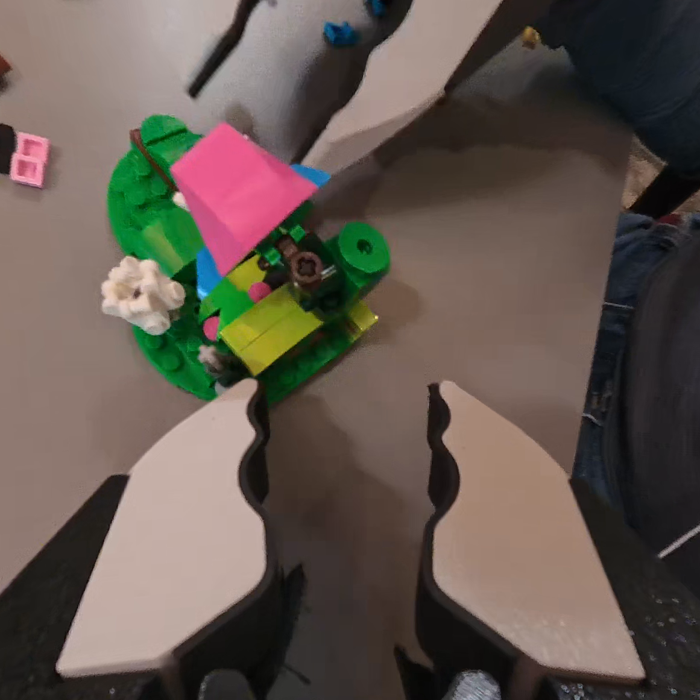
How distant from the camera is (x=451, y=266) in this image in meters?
0.213

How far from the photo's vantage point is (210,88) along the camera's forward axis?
0.201 m

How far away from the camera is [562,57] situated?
31.7cm

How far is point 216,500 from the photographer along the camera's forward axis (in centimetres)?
8.3

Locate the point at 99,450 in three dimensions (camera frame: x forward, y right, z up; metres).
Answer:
(0.131, -0.070, -0.029)

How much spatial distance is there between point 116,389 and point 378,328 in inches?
3.65

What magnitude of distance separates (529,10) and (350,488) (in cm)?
15.4

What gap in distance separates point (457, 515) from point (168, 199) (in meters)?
0.135

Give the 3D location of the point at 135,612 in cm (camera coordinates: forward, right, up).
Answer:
(6.2, -3.0, -3.7)

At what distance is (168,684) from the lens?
2.22 inches

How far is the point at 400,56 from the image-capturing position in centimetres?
16.0

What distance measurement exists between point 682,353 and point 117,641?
317mm

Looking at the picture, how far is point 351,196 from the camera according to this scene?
0.679 ft

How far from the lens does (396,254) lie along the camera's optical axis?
20.3cm

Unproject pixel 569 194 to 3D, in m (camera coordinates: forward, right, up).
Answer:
(0.265, 0.112, 0.076)

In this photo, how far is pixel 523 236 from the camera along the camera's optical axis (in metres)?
0.239
